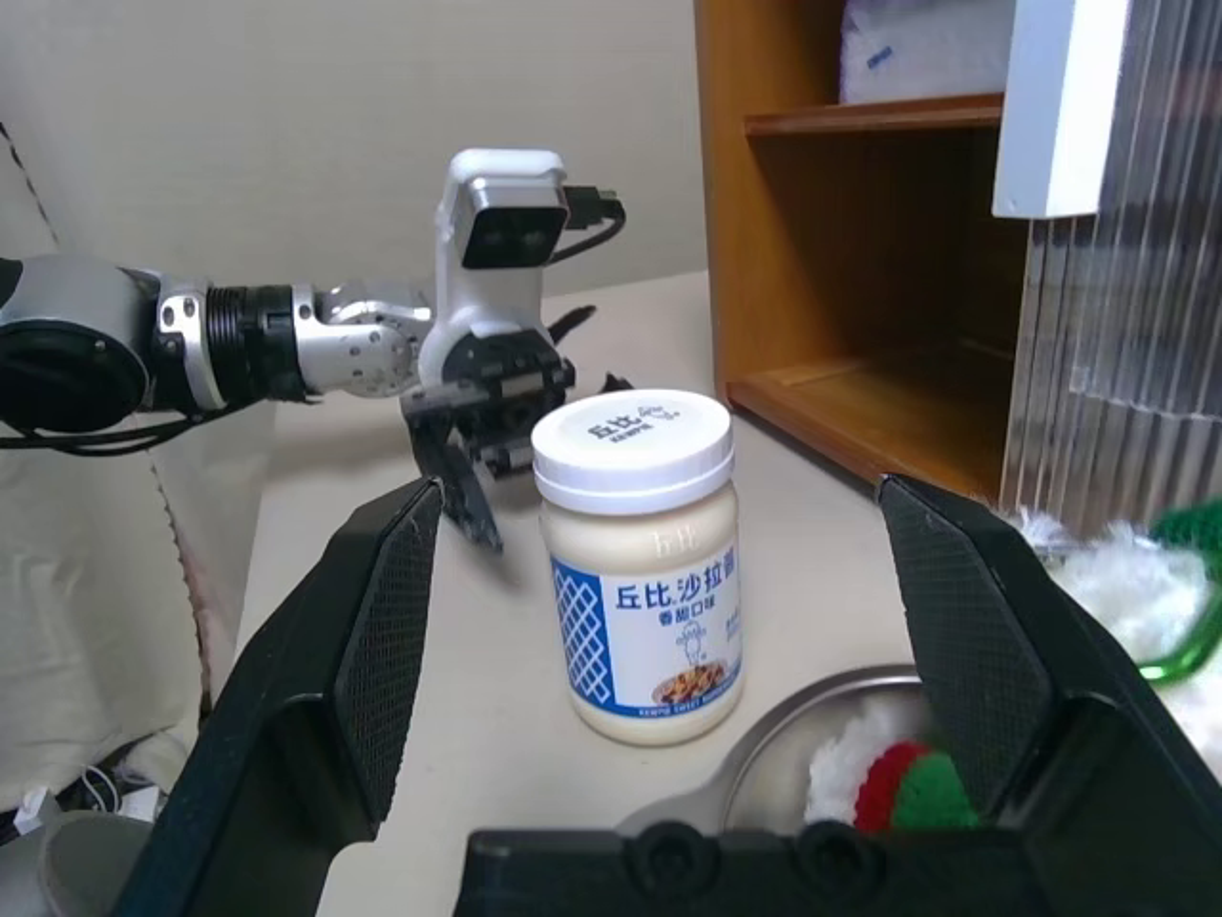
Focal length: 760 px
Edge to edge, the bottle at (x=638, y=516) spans 5 cm.
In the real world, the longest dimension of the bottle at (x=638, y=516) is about 11 cm.
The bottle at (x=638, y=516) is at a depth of 20 cm.
